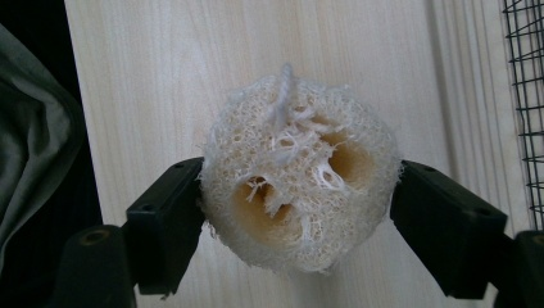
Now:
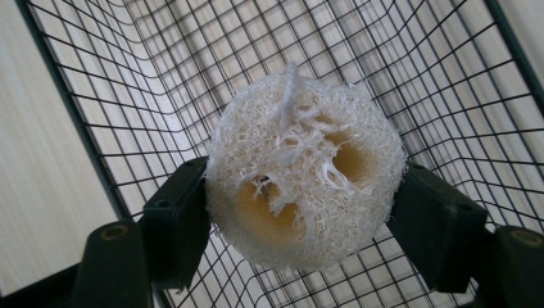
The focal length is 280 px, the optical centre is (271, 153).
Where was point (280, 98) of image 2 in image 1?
moved
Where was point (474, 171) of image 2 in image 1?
out of view
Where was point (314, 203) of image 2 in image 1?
moved
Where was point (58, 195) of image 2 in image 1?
[304, 49]
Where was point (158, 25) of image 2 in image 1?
out of view
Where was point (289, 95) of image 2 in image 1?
moved
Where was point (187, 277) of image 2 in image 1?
on the gripper
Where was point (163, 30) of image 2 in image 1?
out of view
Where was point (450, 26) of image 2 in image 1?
out of view
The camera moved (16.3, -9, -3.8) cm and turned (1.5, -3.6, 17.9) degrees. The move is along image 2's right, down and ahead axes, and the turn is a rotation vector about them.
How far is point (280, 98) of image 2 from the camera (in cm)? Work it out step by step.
Match in image 1: it moved, so can't triangulate
Depth ≈ 6.5 cm
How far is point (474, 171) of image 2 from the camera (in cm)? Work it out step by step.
Match in image 1: out of view, so can't triangulate
Depth ≈ 16.0 cm
